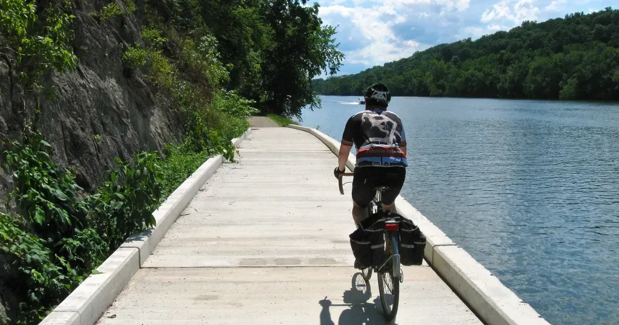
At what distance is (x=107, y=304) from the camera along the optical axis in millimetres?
5129

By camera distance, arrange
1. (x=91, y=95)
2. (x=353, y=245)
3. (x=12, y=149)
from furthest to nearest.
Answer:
(x=91, y=95) → (x=12, y=149) → (x=353, y=245)

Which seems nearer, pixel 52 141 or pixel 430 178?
pixel 52 141

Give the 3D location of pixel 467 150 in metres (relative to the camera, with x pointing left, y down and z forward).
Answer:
(-7.32, -0.54, 28.42)

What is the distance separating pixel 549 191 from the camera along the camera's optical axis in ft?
57.2

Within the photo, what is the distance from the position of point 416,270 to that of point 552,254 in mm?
5659

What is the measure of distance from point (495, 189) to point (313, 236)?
1118cm

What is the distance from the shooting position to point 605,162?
2370 cm

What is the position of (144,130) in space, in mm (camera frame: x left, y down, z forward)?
(3007, -577, 11125)

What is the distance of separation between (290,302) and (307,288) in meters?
0.42

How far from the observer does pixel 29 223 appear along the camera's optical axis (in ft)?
18.5

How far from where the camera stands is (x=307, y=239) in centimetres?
752

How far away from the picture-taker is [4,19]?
6.00 metres

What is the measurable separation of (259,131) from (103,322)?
2272cm

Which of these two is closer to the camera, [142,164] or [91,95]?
[142,164]

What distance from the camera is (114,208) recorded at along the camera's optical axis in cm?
648

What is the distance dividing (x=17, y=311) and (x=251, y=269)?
228cm

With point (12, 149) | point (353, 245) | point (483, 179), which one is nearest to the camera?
point (353, 245)

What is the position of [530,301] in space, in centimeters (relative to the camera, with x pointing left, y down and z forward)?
(-315, 198, 871)

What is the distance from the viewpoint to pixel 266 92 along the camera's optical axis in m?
48.3

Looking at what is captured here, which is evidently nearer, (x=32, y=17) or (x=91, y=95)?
(x=32, y=17)

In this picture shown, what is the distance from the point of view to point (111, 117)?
9336mm

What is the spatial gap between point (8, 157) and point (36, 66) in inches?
59.7
